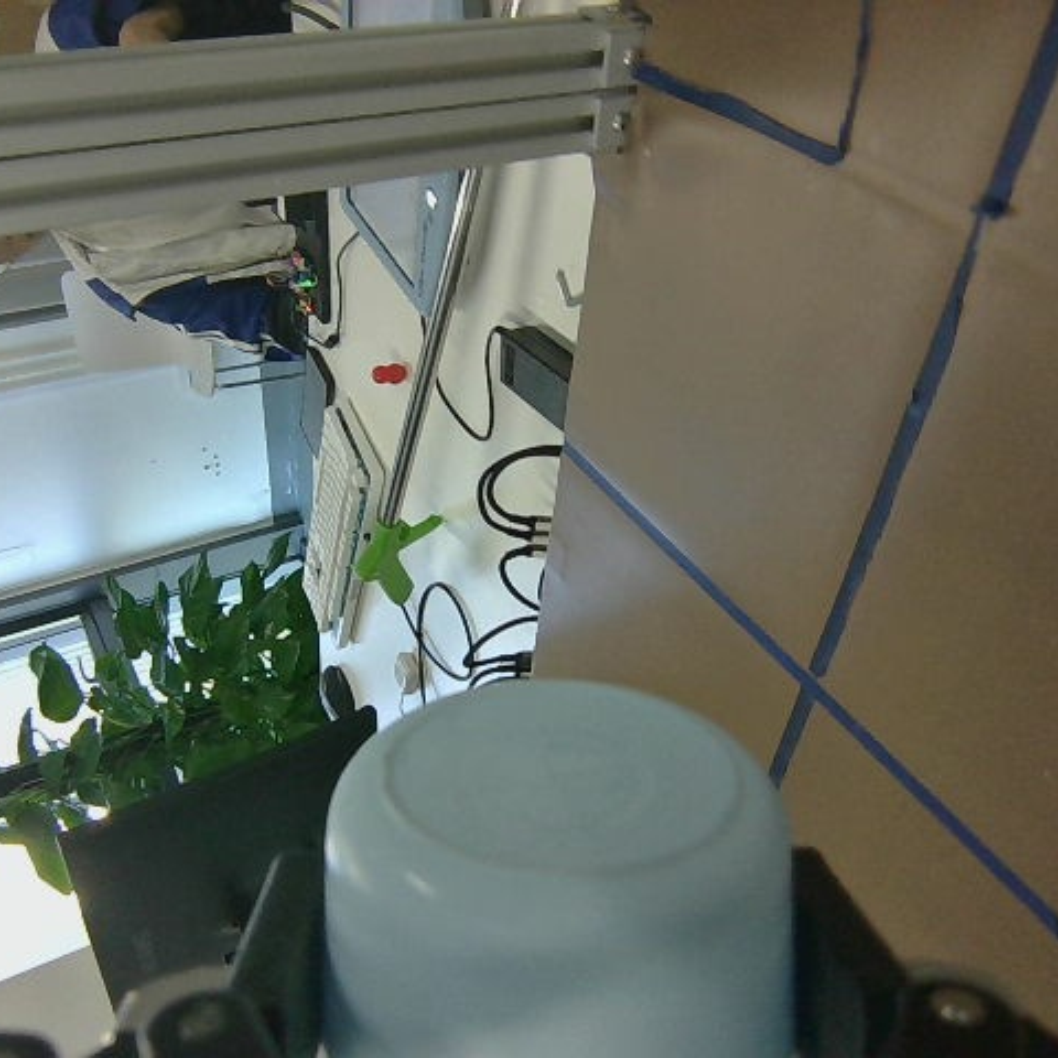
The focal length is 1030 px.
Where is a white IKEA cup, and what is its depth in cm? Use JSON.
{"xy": [556, 880], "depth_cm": 10.8}
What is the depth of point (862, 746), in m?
0.515
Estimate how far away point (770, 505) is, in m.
0.526
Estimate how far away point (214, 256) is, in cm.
149.4
